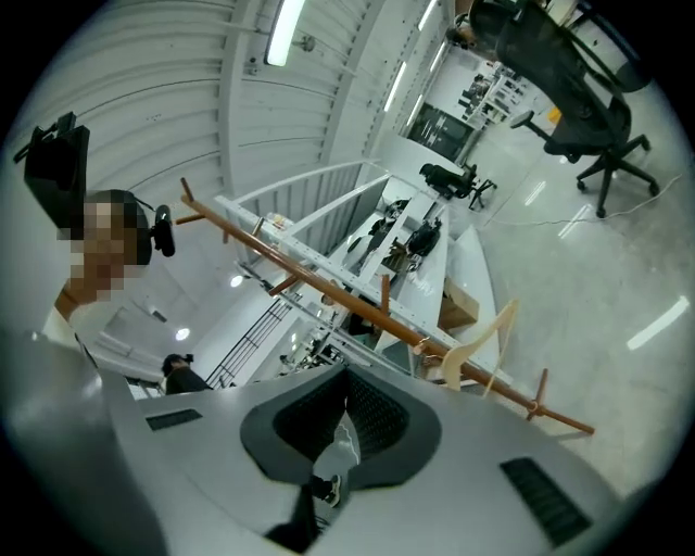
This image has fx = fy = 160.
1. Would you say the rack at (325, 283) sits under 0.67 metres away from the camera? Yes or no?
Yes
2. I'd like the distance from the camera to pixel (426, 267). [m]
1.17 metres
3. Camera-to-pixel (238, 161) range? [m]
1.19 metres
